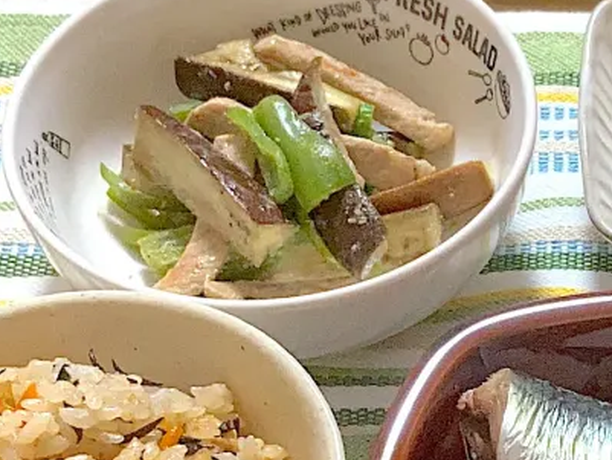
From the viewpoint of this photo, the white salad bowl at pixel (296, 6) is fifty-six centimetres away.
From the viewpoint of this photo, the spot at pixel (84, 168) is fifty-four centimetres away.
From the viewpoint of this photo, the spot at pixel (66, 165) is fifty-four centimetres away.
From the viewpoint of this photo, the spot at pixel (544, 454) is forty-six centimetres away.
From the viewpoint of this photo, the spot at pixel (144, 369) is forty-seven centimetres away.
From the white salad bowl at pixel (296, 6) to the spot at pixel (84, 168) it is seven centimetres.
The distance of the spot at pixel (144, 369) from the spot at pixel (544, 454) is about ten centimetres.
